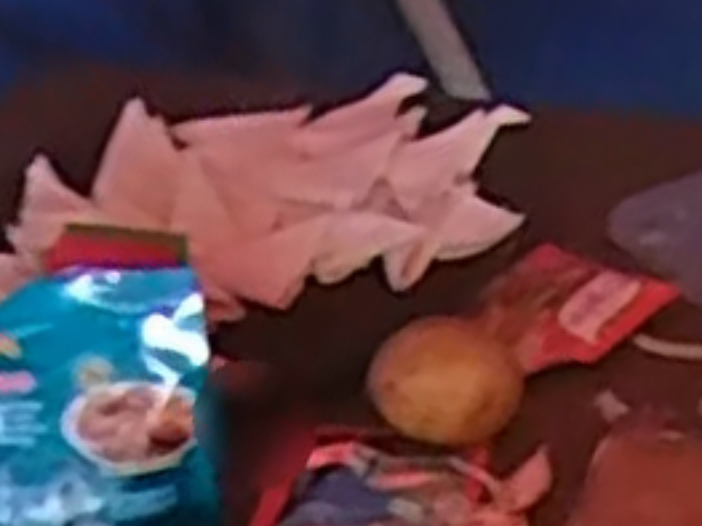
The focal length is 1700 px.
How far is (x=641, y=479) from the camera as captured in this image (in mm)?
589

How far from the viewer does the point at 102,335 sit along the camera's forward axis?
554mm

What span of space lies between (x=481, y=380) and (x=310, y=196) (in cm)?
16.9

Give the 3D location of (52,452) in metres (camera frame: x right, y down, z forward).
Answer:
(-0.093, 0.060, 0.561)

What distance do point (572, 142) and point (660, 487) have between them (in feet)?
0.838

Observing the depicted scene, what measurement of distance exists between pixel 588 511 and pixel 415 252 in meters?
0.192

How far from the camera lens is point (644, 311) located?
26.85 inches

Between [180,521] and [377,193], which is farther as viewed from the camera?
[377,193]

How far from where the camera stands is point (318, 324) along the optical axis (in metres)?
0.715

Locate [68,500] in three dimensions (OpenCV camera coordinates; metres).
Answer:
(-0.088, 0.076, 0.562)

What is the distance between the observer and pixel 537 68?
1789mm

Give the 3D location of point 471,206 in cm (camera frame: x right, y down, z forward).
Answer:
(5.2, -2.5, 74.7)

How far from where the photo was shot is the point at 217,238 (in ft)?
2.432

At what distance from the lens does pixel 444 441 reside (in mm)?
627

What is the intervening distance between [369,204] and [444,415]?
153mm

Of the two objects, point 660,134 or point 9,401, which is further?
point 660,134

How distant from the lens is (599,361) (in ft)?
2.164

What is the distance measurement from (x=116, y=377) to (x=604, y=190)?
308 mm

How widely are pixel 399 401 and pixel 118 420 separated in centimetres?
11.3

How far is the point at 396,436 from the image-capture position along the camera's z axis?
63.5 centimetres
